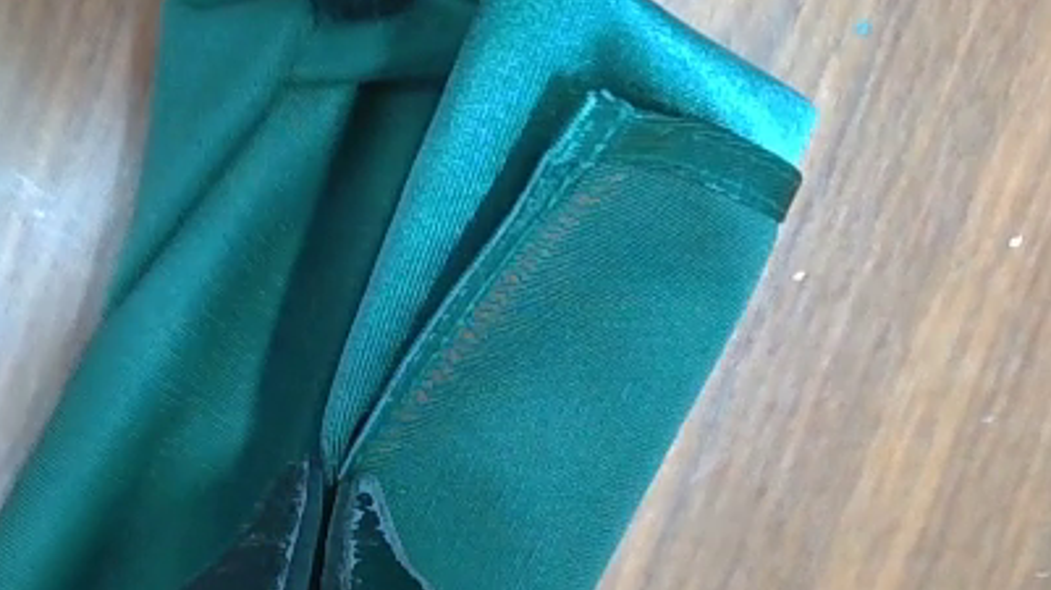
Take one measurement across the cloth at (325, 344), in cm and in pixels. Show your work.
Actual span ≈ 9.4 cm
Edges: (121, 266), (654, 471)
Span in pixels = √((654 − 121)² + (471 − 266)²) = 571 px
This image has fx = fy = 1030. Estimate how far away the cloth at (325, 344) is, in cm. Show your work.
Depth = focal length × actual span ÷ span in pixels = 1030 × 9.4 ÷ 571 = 17.0 cm
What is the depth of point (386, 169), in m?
0.16
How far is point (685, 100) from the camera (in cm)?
16.9
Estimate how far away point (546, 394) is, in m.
0.16
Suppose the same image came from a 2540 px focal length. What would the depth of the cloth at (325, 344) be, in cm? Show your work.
Depth = focal length × actual span ÷ span in pixels = 2540 × 9.4 ÷ 571 = 41.8 cm
